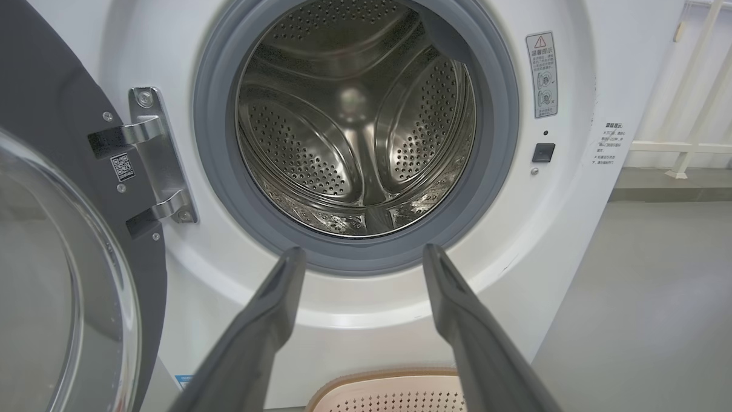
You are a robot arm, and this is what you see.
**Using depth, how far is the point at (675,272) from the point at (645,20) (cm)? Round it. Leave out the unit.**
115

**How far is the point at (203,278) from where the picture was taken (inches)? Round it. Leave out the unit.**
14

